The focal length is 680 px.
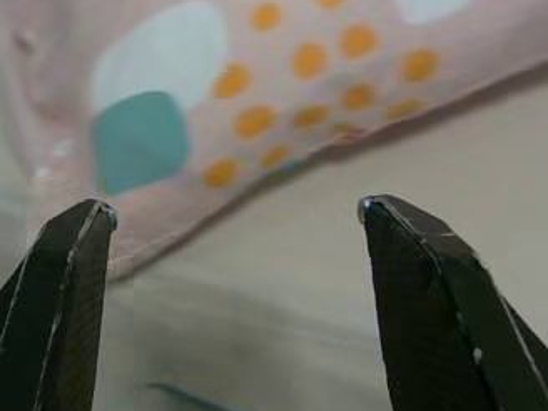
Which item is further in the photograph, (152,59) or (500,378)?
(152,59)

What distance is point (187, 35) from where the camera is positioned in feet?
0.933

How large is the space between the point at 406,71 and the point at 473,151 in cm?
9.5

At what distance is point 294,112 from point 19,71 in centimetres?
19.5

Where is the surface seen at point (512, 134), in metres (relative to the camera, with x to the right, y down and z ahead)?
(0.124, -0.038, 0.372)

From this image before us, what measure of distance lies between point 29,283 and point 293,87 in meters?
0.215

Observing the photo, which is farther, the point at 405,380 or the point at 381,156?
the point at 381,156

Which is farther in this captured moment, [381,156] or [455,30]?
[381,156]

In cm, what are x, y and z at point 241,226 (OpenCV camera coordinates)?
(-1.8, 1.1, 36.4)

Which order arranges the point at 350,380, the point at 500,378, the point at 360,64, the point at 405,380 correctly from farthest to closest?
the point at 350,380
the point at 360,64
the point at 405,380
the point at 500,378

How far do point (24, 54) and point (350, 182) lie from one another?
20.8 centimetres

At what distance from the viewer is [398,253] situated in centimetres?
10.2

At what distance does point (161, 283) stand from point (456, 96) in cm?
17.8

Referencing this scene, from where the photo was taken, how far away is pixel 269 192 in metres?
0.369

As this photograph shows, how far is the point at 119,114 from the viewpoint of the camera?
294mm

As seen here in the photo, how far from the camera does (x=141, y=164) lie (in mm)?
295

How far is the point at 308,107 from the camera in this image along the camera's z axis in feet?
0.953

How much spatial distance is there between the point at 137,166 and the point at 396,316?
21.0cm

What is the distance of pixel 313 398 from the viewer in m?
0.379

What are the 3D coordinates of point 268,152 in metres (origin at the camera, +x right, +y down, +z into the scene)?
(-0.003, -0.023, 0.299)

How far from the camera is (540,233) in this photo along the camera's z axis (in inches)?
13.90

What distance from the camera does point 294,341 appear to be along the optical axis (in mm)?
355

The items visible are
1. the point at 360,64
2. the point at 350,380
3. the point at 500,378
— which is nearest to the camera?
the point at 500,378
